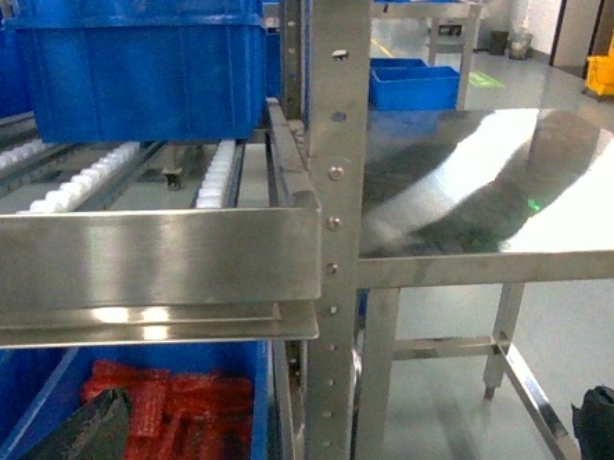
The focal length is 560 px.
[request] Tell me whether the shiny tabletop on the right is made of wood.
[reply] No, it looks like metal.
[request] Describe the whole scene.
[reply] A metal workstation stands in an industrial-looking space, with a roller rack on the left and a shiny flat tabletop on the right. Blue plastic containers are placed on and around it, and some red items lie low on the left. Dark gripper tips show at the bottom corners of the photo.
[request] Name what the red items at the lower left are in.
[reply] A blue container
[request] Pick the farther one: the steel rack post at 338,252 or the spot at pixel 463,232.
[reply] Probably the spot at pixel 463,232.
